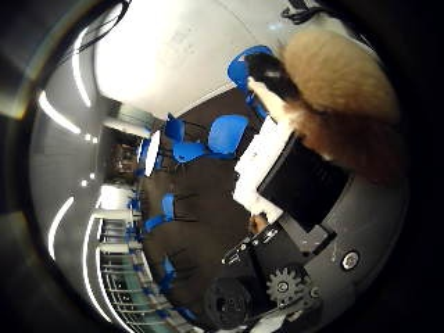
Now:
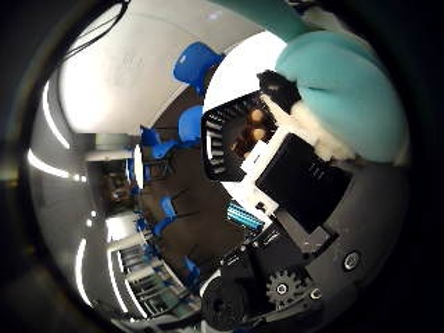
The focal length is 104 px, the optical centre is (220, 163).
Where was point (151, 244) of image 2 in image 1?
[136, 227]
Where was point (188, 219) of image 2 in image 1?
[183, 224]
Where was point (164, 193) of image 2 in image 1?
[168, 187]
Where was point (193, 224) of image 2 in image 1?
[187, 229]
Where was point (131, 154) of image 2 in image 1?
[149, 135]
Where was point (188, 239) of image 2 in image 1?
[175, 239]
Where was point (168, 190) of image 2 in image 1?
[173, 186]
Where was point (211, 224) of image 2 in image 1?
[206, 237]
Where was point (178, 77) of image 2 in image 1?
[232, 76]
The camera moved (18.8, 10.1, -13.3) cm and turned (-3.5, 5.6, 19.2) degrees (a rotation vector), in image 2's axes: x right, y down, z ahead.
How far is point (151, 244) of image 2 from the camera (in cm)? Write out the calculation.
In image 1: (136, 227)
Lens distortion: too large to triangulate
Depth ≈ 384.4 cm
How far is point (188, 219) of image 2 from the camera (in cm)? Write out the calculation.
In image 1: (183, 224)
Lens distortion: too large to triangulate
Depth ≈ 216.4 cm
